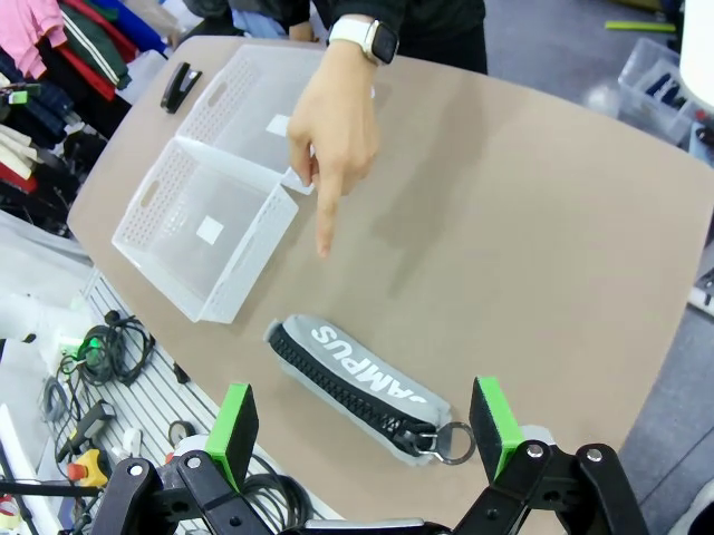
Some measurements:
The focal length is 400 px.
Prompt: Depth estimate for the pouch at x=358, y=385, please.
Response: ~15.6in

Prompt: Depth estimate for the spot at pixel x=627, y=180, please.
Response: ~15.8in

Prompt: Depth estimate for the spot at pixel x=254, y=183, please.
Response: ~23.0in

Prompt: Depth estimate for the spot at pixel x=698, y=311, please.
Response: ~39.7in

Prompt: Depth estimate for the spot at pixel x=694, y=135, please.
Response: ~30.2in

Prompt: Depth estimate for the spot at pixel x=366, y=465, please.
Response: ~16.8in

